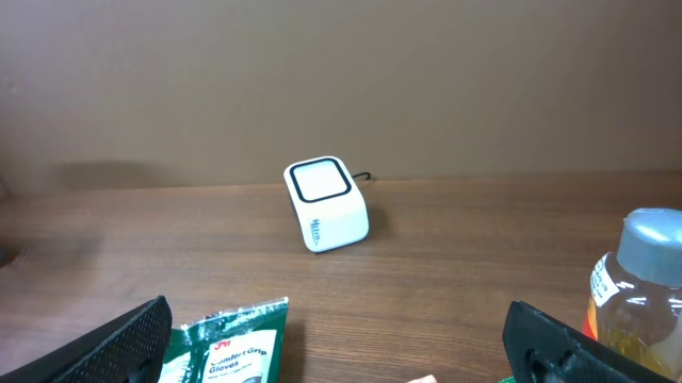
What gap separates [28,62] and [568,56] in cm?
97.6

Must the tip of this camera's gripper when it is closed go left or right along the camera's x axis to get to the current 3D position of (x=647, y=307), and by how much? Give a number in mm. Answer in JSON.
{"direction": "right", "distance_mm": 172}

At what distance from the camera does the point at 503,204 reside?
0.501m

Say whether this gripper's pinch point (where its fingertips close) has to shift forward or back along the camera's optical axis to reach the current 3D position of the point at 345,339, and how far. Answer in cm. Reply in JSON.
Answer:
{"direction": "forward", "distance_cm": 22.5}

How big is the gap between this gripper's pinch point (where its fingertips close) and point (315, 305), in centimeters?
28.5

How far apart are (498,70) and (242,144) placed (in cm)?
46.4

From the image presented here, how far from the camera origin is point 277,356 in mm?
282

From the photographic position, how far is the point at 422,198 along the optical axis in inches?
21.70

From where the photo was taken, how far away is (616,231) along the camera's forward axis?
1.349 ft

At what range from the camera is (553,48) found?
493 mm

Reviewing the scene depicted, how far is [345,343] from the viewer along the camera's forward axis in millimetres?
317

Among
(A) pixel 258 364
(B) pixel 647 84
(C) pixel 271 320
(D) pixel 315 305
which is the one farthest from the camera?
(B) pixel 647 84

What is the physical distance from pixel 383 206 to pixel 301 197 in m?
0.149

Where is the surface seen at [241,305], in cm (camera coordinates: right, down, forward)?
(-10.6, 12.8, 38.1)

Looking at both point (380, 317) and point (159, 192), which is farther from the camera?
point (159, 192)

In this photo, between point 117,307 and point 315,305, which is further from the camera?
point 117,307

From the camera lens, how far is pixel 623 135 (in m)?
0.524

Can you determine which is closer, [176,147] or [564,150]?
[564,150]

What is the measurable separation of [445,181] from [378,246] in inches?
8.58

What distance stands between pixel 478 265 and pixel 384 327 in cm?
13.9

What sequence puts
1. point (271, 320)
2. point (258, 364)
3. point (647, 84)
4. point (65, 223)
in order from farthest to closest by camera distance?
1. point (65, 223)
2. point (647, 84)
3. point (271, 320)
4. point (258, 364)

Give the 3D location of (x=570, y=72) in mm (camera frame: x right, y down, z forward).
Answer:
(342, -173, 502)

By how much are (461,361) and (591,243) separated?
23.7 centimetres

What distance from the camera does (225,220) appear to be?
0.572 metres

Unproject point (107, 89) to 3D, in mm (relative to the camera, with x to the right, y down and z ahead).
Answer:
(-458, -200, 680)

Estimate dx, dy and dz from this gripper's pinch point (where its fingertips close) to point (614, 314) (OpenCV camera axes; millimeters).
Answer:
(162, 37, 105)

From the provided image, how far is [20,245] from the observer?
0.591 metres
